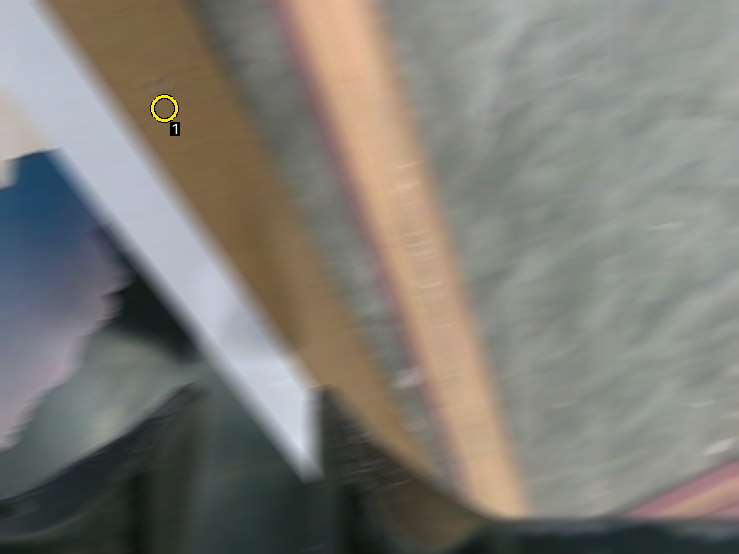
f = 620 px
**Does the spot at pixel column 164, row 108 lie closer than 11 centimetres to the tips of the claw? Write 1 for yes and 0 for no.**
1

